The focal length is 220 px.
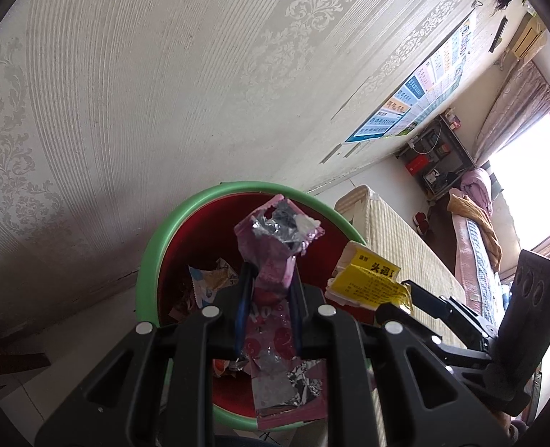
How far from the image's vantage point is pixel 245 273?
0.100m

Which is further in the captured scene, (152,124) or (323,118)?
(323,118)

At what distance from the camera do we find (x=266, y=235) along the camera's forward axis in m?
0.088

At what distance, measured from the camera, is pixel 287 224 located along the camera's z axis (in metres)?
0.091

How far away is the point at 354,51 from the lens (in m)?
0.212

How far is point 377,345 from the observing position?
0.214 feet

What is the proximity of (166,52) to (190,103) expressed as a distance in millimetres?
63

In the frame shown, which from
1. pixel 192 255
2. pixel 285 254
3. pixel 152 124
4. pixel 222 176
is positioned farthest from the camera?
pixel 222 176

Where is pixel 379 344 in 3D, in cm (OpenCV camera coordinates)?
(3.8, 4.4, 6.5)

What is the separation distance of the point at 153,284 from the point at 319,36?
26.7cm

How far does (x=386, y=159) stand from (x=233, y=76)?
6.767 ft

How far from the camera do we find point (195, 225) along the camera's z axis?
0.206 meters

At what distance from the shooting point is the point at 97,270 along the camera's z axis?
0.309 metres

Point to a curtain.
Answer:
[514, 106]

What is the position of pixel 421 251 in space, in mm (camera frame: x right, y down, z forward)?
(326, 66, 413)

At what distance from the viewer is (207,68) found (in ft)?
0.465

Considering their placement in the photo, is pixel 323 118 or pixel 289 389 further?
pixel 323 118

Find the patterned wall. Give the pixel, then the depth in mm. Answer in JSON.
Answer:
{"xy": [147, 96], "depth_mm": 130}

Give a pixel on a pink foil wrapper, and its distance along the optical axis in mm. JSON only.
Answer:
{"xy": [273, 261], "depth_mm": 93}

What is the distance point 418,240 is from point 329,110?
13.43 inches
